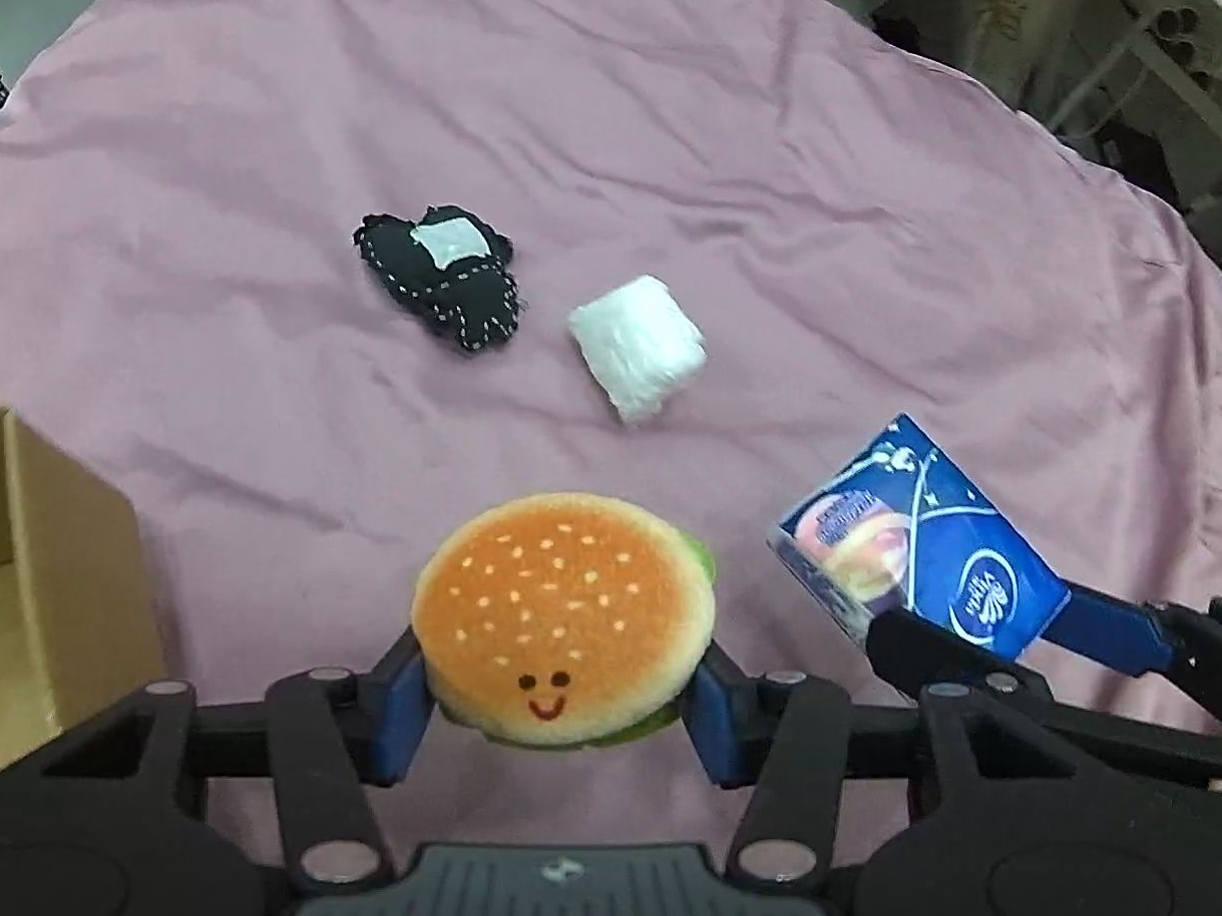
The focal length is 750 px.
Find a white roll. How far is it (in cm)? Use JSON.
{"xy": [637, 337], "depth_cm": 25.8}
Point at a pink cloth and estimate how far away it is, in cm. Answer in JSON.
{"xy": [135, 269], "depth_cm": 25.5}
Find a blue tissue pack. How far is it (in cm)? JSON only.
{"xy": [898, 531], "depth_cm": 17.1}
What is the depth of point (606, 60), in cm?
34.5
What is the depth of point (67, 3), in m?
0.90
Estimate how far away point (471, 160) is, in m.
0.31
